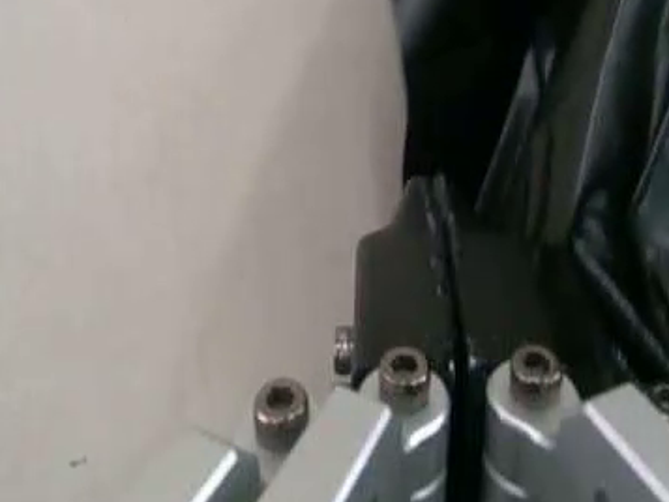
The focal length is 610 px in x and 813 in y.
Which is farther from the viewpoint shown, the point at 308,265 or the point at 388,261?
the point at 308,265

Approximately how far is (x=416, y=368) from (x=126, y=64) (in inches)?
6.43

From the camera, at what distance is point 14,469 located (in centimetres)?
27.9

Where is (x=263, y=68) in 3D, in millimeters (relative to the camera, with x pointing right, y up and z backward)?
(-26, 51, -224)

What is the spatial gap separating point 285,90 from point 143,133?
5.4 cm

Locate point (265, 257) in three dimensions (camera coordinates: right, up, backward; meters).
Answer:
(-0.028, -0.002, -0.257)

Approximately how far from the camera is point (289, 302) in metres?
0.27

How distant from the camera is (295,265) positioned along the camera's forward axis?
26.1cm

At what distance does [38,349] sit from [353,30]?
0.16 metres

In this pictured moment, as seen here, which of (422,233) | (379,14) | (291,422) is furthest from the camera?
(379,14)

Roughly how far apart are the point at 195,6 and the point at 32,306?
11.3 cm

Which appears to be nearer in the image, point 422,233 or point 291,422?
point 291,422

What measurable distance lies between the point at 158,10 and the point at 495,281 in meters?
0.15

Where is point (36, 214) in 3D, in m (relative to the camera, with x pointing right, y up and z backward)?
(-0.111, 0.010, -0.234)

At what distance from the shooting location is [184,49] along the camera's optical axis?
21.7 centimetres

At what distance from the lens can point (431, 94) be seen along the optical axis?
16.2 centimetres

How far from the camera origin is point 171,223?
24.4 cm

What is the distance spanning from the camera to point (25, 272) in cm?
24.2

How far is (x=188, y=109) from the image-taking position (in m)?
0.23

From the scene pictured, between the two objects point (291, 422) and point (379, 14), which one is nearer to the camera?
point (291, 422)

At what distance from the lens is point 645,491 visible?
0.07 meters

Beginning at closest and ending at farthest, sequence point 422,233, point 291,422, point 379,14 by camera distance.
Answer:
point 291,422 < point 422,233 < point 379,14
